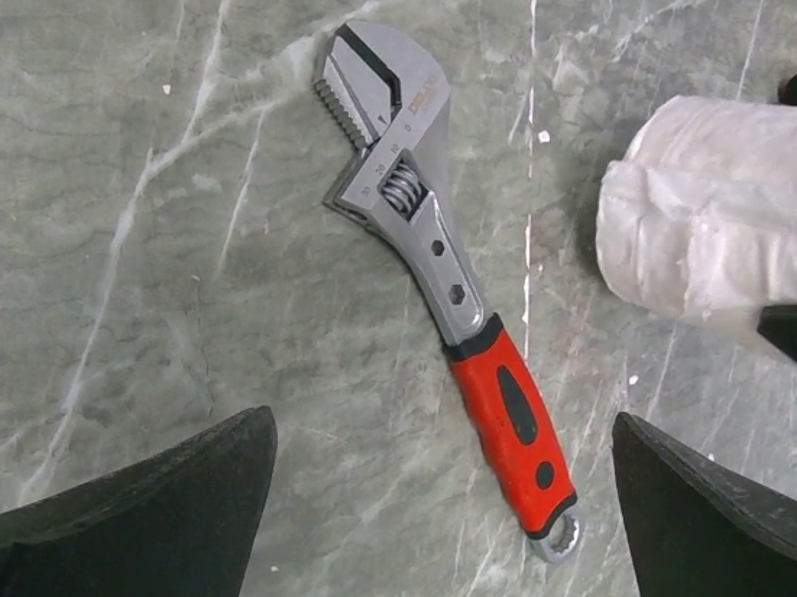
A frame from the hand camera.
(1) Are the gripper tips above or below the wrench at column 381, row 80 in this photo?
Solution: below
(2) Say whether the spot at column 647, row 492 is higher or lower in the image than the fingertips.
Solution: lower
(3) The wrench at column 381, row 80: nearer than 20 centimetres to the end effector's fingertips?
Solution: yes
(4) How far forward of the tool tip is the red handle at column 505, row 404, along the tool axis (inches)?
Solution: 2.8
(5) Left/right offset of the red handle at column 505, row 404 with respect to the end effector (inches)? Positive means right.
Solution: 0.9
